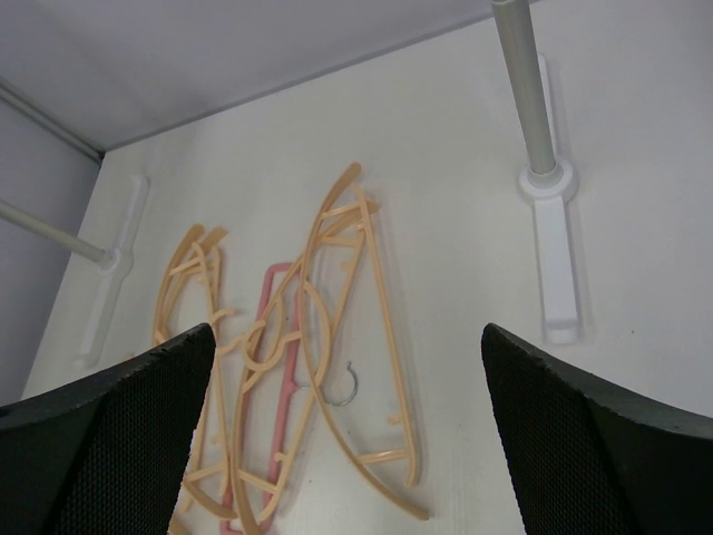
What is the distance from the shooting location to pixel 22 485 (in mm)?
63

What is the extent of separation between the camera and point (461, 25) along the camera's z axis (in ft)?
2.233

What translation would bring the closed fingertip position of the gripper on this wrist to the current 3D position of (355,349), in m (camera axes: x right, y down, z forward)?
(0.003, 0.073, 0.373)

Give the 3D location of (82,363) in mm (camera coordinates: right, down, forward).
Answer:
(-446, 151, 704)

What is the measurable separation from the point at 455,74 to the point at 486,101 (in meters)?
0.079

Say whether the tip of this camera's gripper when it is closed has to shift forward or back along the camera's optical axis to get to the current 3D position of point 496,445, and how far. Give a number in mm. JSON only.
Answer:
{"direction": "forward", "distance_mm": 270}

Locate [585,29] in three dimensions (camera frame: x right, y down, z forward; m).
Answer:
(0.303, -0.319, 0.570)

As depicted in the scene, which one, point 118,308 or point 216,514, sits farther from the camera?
point 118,308

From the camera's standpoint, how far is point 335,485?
467 millimetres

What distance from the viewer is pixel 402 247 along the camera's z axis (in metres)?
0.552

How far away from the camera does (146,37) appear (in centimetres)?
74.2

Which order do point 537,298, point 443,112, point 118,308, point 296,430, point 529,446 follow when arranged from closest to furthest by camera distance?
point 529,446 < point 537,298 < point 296,430 < point 443,112 < point 118,308

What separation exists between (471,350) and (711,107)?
365mm

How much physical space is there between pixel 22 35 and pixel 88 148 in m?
0.287

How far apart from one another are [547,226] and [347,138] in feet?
1.116

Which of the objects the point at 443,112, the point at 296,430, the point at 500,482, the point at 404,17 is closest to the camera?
the point at 500,482

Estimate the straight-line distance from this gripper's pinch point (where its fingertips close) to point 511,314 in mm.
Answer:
356

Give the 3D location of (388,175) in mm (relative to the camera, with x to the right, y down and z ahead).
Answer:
(44, -133, 609)

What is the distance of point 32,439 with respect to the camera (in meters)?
0.065

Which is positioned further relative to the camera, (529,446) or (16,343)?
(16,343)

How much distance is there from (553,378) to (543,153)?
39.7cm

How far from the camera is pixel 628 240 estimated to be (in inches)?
17.45

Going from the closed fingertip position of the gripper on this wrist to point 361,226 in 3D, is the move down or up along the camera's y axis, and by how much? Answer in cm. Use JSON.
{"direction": "up", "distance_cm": 7.9}

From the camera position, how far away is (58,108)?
0.902m

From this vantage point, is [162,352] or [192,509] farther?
[192,509]

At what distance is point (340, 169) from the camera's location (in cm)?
65.1

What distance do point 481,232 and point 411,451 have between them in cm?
25.8
